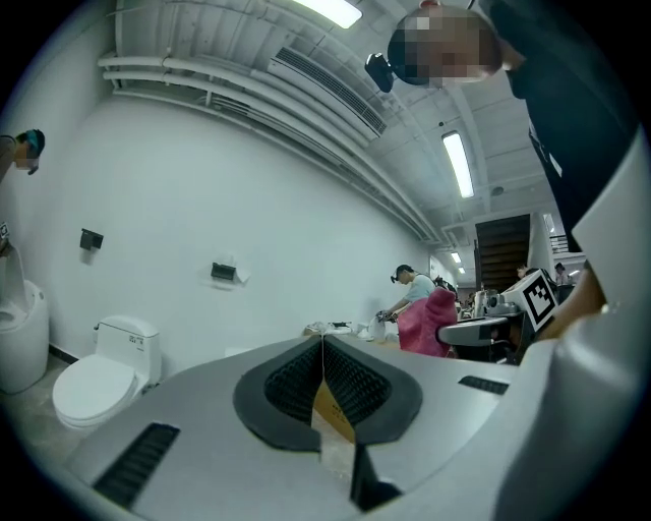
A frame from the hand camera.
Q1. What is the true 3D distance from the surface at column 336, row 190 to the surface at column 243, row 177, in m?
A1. 1.079 meters

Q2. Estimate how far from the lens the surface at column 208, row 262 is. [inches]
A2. 38.6 inches

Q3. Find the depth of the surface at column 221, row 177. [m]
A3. 1.071 meters

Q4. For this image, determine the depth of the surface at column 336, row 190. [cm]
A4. 180.8 centimeters

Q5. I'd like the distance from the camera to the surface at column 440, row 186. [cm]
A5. 187.2 centimeters

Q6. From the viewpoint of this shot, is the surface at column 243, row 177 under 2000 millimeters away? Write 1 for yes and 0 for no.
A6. 1

